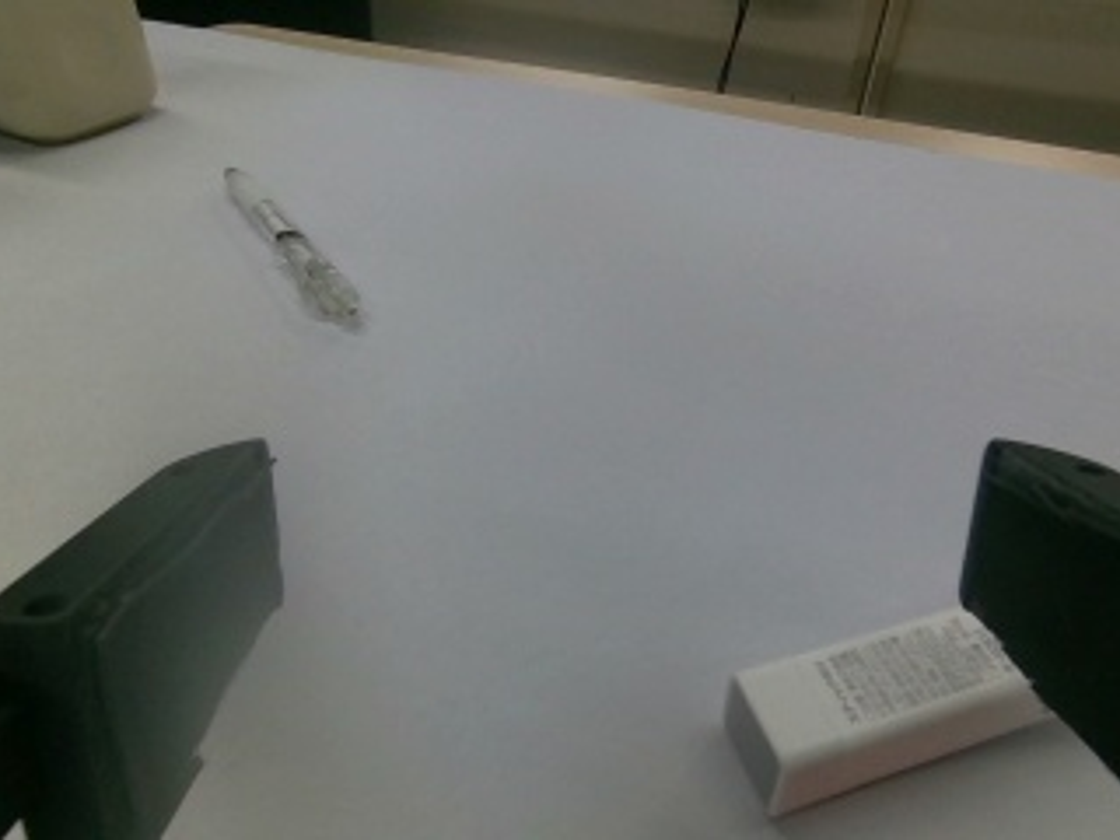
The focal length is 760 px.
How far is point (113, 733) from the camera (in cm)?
5.9
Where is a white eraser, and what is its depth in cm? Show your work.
Position in the image: (848, 712)
Endpoints: (858, 637), (906, 768)
Size in pixels = √((906 − 858)² + (768 − 637)²) = 140 px
Real size ≈ 2.4 cm
Distance = focal length × real size / size in pixels = 760 × 2.4 / 140 = 13.0 cm
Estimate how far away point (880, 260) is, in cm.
29.3
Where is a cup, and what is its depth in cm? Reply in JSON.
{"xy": [40, 61], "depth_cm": 36.2}
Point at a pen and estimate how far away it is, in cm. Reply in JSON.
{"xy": [323, 285], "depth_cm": 27.5}
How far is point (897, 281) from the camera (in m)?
0.281
